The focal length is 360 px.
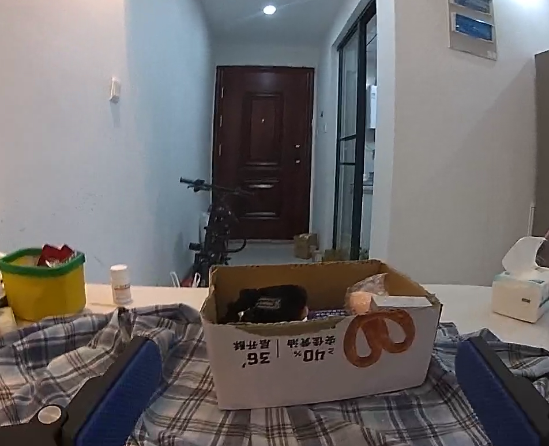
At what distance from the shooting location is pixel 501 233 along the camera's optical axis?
5.589 feet

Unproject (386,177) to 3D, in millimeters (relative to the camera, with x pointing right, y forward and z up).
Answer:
(560, 1720, 235)

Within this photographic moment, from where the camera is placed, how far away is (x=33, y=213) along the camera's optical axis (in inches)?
32.20

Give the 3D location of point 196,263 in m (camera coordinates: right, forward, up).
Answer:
(-0.479, 2.124, -0.245)

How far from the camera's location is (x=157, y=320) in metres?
0.394

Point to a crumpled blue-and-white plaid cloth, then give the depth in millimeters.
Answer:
(309, 441), 249 millimeters

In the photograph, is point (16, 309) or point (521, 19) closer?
point (16, 309)

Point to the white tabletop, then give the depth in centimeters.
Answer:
(471, 302), 54.9 centimeters

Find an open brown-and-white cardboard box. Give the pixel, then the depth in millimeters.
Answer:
(319, 353), 288 millimeters

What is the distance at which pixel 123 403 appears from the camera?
83 mm

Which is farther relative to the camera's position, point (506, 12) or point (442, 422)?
point (506, 12)

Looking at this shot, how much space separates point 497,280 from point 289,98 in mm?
4007

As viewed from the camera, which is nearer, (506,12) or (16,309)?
(16,309)

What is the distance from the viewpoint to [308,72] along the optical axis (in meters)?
4.090

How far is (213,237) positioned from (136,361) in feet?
8.012

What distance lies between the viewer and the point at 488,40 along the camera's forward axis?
152.6cm

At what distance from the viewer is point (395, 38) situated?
60.40 inches

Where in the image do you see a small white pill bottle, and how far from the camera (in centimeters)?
[120, 284], 53.6 centimeters

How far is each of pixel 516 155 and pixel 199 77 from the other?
2714 millimetres

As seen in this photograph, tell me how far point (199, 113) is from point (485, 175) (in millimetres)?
2599

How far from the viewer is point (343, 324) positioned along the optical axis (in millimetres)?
286
